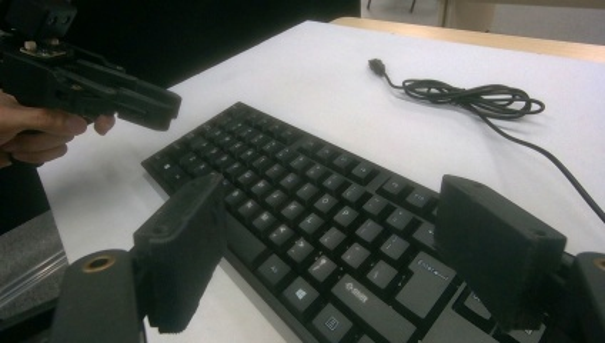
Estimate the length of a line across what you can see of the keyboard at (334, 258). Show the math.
Physical size ≈ 12.7 cm
Edges: (276, 312), (417, 183)
Size in the image = √((417 − 276)² + (312 − 183)²) = 191 px
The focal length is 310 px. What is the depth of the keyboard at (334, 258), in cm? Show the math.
Distance = focal length × physical size ÷ size in the image = 310 × 12.7 ÷ 191 = 20.6 cm
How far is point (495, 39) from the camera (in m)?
0.449
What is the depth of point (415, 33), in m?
0.515
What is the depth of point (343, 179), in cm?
23.2
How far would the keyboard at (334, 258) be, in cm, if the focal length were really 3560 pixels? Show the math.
Distance = focal length × physical size ÷ size in the image = 3560 × 12.7 ÷ 191 = 236.7 cm
